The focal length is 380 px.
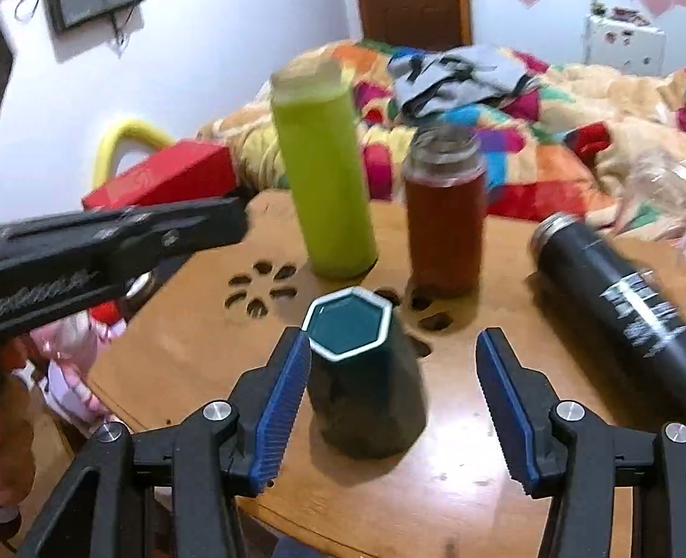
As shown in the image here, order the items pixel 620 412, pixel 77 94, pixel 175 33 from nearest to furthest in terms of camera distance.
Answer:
pixel 620 412 → pixel 77 94 → pixel 175 33

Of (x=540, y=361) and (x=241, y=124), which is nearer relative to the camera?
(x=540, y=361)

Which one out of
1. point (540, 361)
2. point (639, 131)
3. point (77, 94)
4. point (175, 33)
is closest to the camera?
point (540, 361)

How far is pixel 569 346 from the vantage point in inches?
9.65

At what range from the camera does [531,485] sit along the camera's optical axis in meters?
0.061

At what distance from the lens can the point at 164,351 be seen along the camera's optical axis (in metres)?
0.316

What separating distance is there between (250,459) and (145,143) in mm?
1570

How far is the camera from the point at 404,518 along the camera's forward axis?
187 millimetres

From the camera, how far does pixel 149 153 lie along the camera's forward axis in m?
1.357

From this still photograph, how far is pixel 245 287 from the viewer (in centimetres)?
36.2

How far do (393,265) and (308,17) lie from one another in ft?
7.943

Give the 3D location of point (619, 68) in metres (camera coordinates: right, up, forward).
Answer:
(1.198, 0.911, 1.159)

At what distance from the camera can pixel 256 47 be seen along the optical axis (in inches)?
68.89

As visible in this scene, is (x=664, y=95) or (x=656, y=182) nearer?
(x=656, y=182)

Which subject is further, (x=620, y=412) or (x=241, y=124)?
(x=241, y=124)

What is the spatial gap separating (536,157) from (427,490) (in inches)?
20.20

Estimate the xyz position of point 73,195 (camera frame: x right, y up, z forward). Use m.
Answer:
(-0.976, 0.264, 1.093)

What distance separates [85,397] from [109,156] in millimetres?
1081

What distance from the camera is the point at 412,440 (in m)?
0.219

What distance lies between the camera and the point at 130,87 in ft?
3.890

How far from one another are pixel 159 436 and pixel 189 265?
359mm

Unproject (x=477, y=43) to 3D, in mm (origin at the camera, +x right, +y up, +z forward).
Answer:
(743, 1348, 1790)

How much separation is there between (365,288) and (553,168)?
0.387 m
